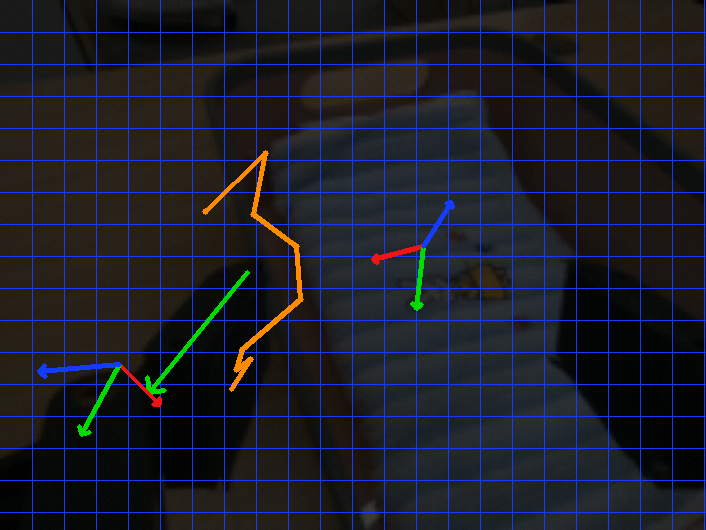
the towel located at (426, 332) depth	22.3 centimeters
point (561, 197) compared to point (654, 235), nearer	point (654, 235)
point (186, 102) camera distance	38.7 centimeters
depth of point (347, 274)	23.9 centimeters
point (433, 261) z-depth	25.0 centimeters
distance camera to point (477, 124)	29.2 centimeters
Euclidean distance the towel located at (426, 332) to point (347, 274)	4.8 centimeters
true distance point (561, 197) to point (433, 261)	9.4 centimeters
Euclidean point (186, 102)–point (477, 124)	23.5 centimeters
